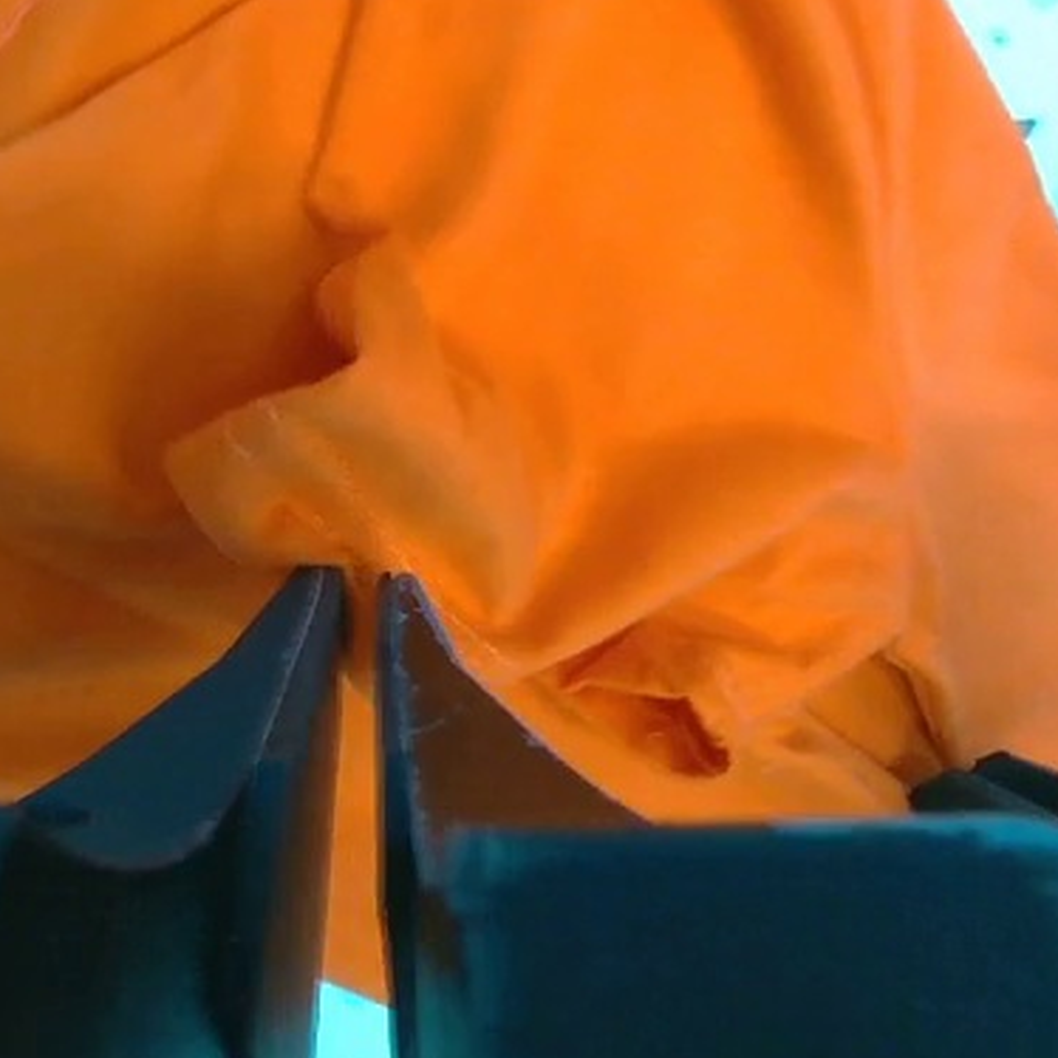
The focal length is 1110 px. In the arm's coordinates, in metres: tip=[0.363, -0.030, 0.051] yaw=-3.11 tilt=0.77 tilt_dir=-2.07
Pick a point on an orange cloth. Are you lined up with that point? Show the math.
Orange cloth: pixel (445, 151)
Spot straight below the gripper: (350, 585)
Offset right in the picture: about 0.028 m
Offset up in the picture: about 0.058 m
Picture right, in the arm's axes = (cos(yaw), sin(yaw)) = (cos(-3.11), sin(-3.11)) = (-1.000, -0.032)
Picture up, in the arm's axes = (-sin(yaw), cos(yaw)) = (0.032, -1.000)
Move = offset right * picture right + offset up * picture up = 0.028 * (-1.000, -0.032) + 0.058 * (0.032, -1.000) = (-0.026, -0.059) m
Goal = tip + move = (0.363, -0.030) + (-0.026, -0.059) = (0.337, -0.089) m
Distance to move = sqrt((-0.026)^2 + (-0.059)^2) = 0.064 m
Lined up (within 0.02 m)? 0.064 >= 0.02, so no
